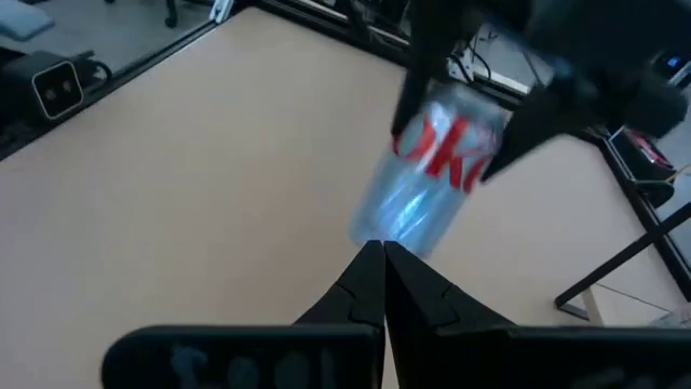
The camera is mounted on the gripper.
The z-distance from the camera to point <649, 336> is 3.4 cm.
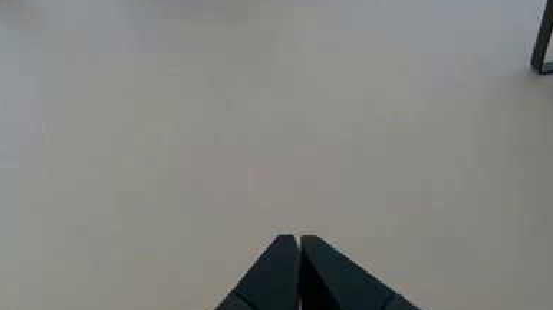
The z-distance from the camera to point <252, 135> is 28.6 cm.
